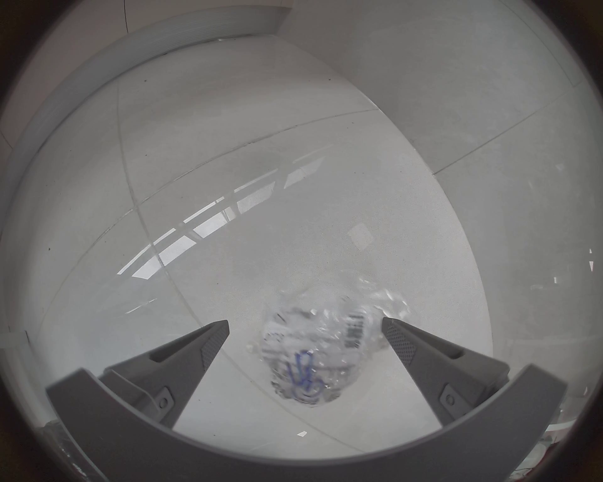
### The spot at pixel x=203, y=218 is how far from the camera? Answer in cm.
Approx. 14.6 centimeters.

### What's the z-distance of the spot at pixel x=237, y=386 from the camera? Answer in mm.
Approx. 121 millimeters.

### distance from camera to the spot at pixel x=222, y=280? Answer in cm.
Approx. 14.1 centimeters.

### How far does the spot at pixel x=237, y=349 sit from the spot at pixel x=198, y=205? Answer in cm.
Approx. 14.7 centimeters.

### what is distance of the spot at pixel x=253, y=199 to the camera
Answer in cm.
Approx. 16.5 centimeters.

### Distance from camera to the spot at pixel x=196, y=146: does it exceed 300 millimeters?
No.

